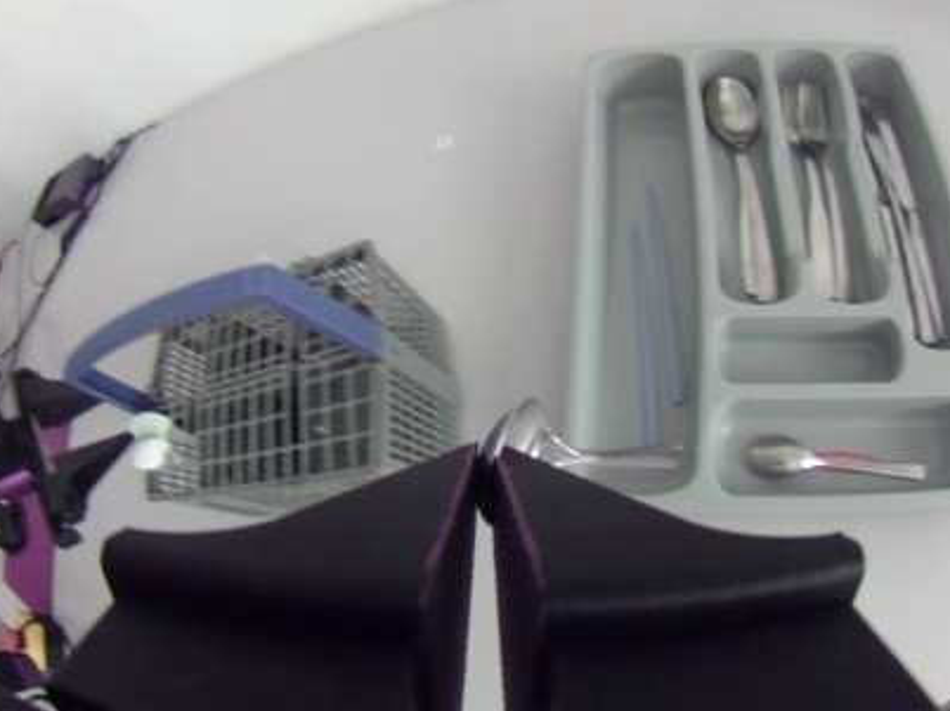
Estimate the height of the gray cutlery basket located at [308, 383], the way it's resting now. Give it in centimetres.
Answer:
21.3 centimetres
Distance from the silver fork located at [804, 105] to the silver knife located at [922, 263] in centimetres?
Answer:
16.4 centimetres
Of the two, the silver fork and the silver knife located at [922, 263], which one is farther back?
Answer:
the silver fork
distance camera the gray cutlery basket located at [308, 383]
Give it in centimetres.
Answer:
30.3 centimetres
